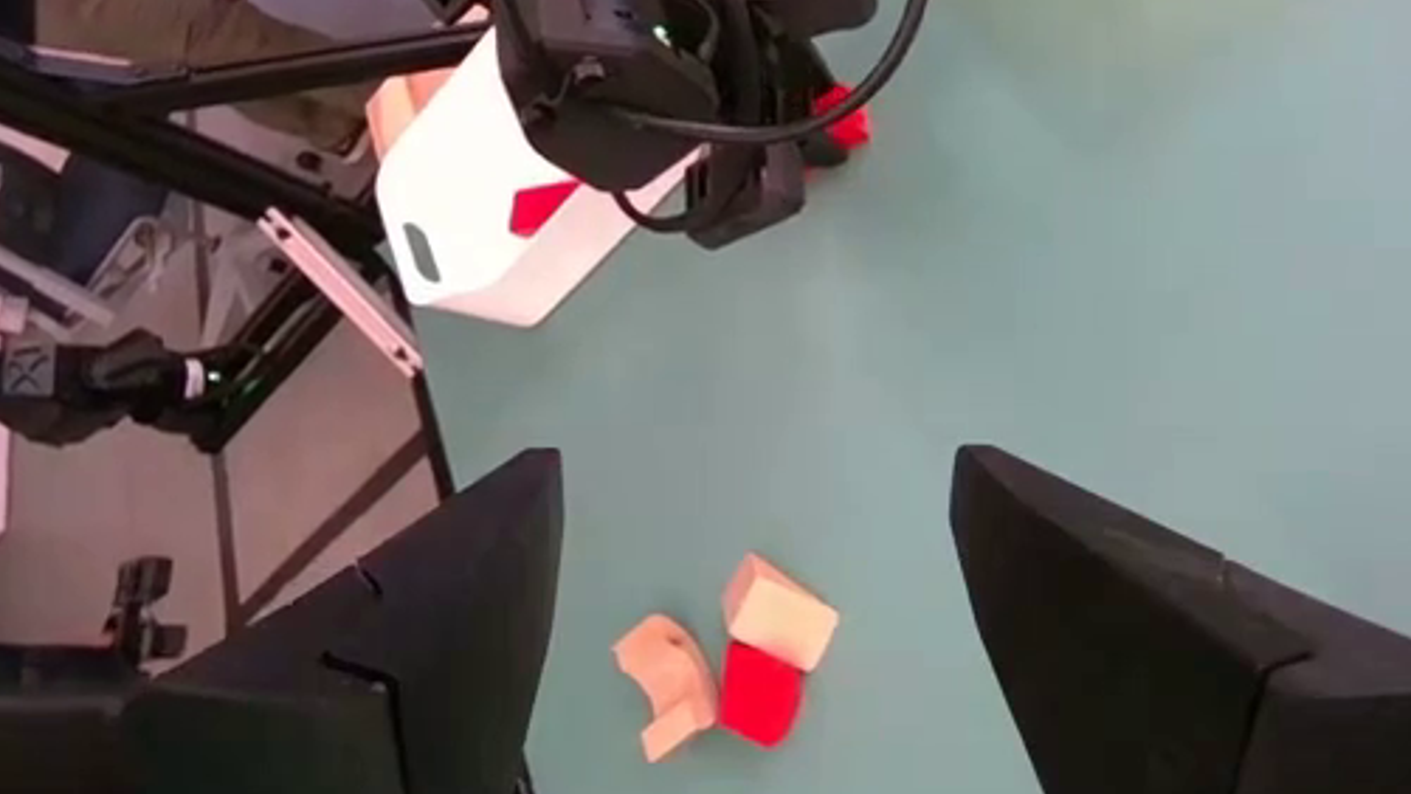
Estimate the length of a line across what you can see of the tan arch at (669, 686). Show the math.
Real size: about 5.9 cm
Edges: (648, 619), (686, 740)
Size in pixels = sqrt((686 - 648)^2 + (740 - 619)^2) = 127 px
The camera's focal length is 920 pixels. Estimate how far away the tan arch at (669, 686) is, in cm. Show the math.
Depth = focal length * real size / size in pixels = 920 * 5.9 / 127 = 42.7 cm
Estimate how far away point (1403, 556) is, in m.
0.294
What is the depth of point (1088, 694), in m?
0.079
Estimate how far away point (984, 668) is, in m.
0.365
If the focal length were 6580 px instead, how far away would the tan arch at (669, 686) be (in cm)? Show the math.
Depth = focal length * real size / size in pixels = 6580 * 5.9 / 127 = 305.7 cm
